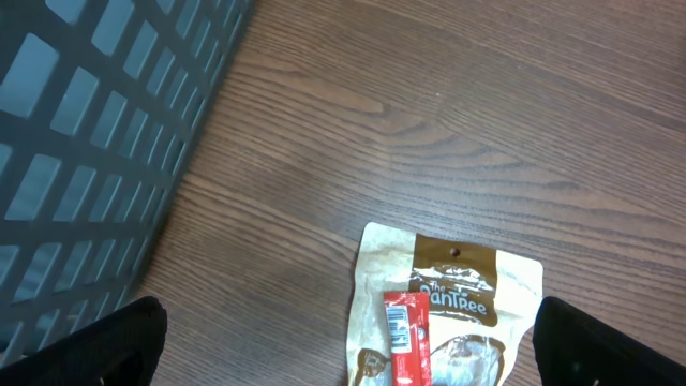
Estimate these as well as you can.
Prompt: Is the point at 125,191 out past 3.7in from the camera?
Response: yes

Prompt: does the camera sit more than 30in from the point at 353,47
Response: no

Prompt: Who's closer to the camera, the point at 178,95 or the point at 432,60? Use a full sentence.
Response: Between the point at 178,95 and the point at 432,60, the lens is nearest to the point at 178,95.

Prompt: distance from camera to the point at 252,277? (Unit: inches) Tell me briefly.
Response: The point at 252,277 is at a depth of 11.4in.

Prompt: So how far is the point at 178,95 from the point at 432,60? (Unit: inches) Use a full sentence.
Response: As the crow flies, the point at 178,95 to the point at 432,60 is 8.6in.

